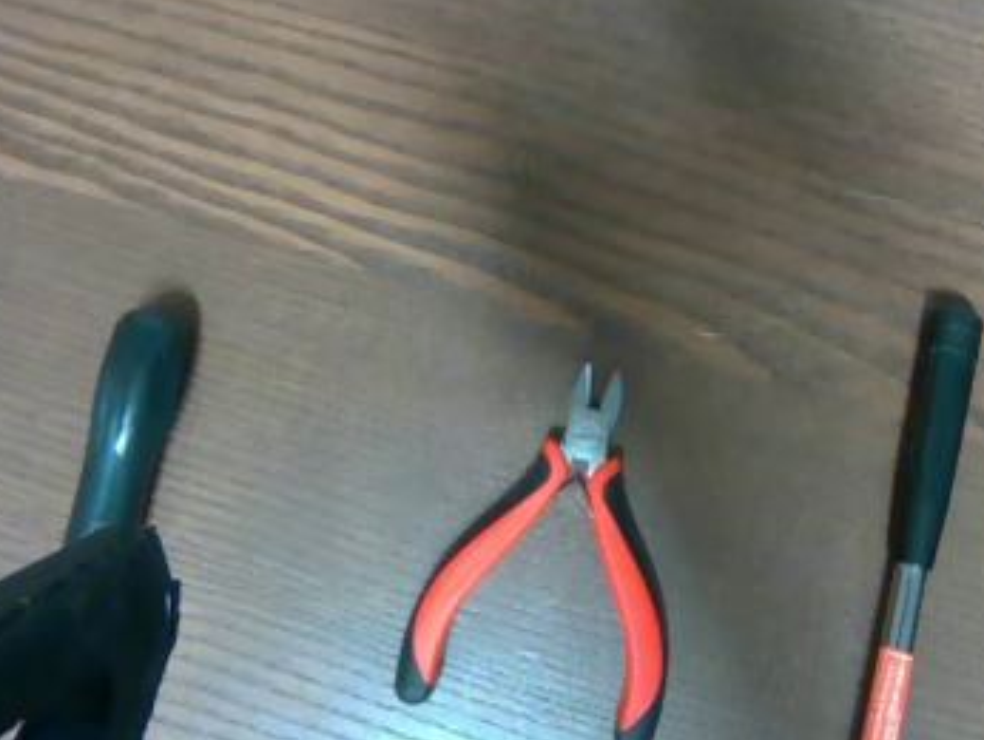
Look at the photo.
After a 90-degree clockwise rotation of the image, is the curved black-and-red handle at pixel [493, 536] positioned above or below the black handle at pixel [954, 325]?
above
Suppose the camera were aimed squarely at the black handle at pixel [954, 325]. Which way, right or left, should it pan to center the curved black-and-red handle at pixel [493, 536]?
left
